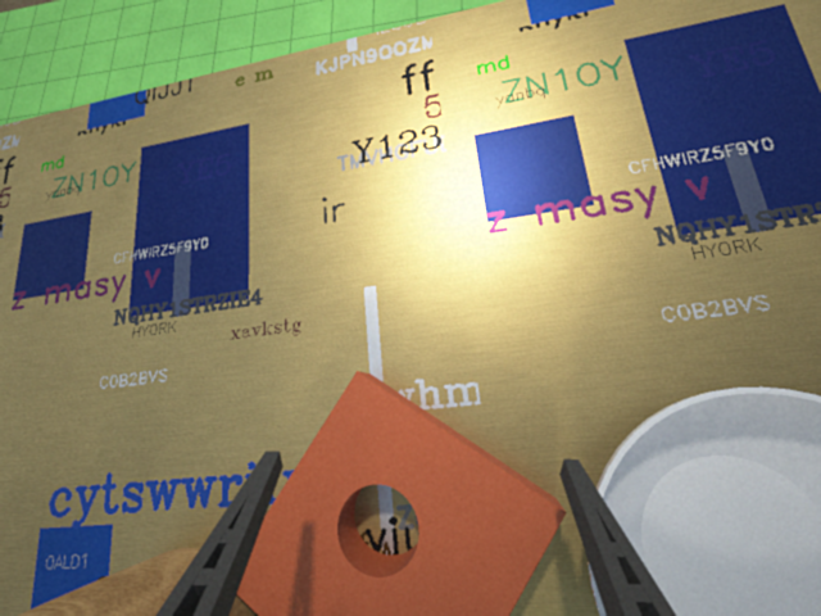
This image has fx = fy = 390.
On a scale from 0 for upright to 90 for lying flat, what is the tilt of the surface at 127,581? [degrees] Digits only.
2
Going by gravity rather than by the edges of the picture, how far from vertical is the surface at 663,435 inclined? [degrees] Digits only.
48
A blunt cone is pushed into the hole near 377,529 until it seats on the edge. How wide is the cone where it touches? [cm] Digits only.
3.2
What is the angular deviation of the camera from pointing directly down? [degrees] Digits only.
16
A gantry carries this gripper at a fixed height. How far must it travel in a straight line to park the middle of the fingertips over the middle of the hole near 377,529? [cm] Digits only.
3.6
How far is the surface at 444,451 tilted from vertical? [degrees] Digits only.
90
